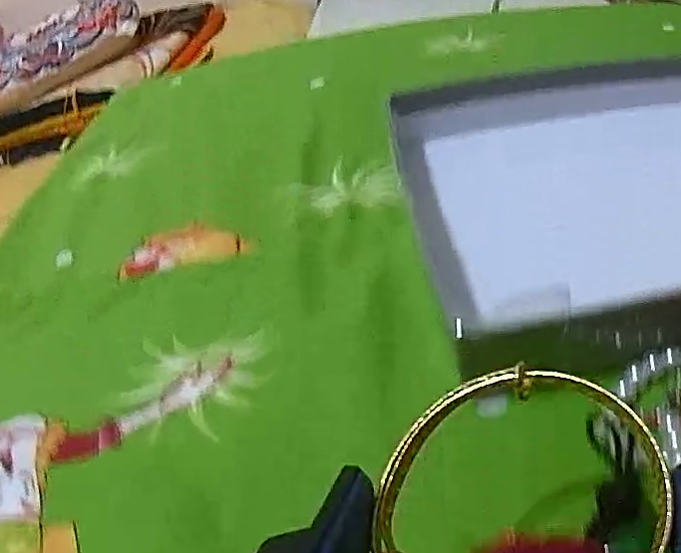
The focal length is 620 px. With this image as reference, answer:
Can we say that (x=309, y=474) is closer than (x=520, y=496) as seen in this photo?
No

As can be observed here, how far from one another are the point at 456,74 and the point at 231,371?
0.855 feet

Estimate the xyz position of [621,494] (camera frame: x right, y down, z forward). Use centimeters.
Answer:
(7.6, 6.1, 15.1)

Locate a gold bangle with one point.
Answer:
[522, 503]

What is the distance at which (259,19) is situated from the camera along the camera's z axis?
116.7cm

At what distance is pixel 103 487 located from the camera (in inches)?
7.94

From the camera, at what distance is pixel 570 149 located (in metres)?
0.284

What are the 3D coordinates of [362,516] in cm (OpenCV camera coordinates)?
(0.2, 4.2, 10.2)

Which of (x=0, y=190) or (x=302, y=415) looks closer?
(x=302, y=415)

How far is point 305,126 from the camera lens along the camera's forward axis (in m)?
0.368

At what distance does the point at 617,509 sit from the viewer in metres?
0.148

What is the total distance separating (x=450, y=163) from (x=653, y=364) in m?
0.151

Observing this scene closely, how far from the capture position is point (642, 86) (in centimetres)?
29.8

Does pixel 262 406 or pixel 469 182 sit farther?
pixel 469 182

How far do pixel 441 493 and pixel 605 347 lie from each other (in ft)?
0.223

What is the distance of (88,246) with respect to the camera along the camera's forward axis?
322 mm

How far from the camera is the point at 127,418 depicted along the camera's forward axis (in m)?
0.223

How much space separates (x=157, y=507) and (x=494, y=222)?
174mm
